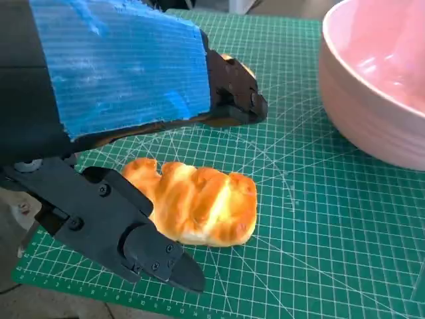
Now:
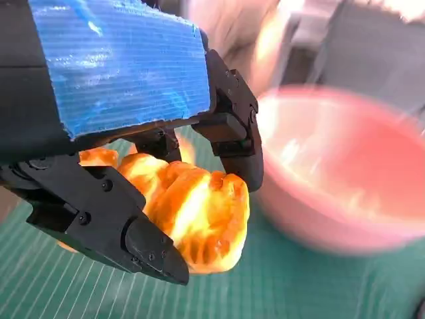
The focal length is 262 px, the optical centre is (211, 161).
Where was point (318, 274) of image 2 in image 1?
[397, 192]
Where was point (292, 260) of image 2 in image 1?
[368, 176]
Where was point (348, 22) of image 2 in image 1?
out of view
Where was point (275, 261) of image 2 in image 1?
[349, 176]
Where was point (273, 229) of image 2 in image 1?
[348, 146]
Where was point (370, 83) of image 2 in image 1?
out of view
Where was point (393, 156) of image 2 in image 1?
out of view
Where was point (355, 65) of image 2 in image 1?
out of view
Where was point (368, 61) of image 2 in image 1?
out of view
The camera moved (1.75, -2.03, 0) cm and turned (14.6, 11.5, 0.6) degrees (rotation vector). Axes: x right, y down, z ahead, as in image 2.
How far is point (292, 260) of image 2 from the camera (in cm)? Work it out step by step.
Same point in image 1: (368, 176)
Lens distortion: small
Corrected for the turn = (368, 176) rotated by (-14.6, -11.5, -0.6) degrees = (309, 240)
Shift in y = 240 - 260 = -20 px
Pixels from centre = 240 - 161 = 79 px
Depth = (focal length * move down - pixels from centre * move ahead) / shift = (262 * (-2.03) - 79 * 0) / (-20) = (-531.86 - 0) / (-20) = -531.86 / (-20) = 26.6 cm
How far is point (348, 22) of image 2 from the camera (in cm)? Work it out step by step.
Same point in image 1: out of view, so can't triangulate
Depth by eye: about 83.4 cm
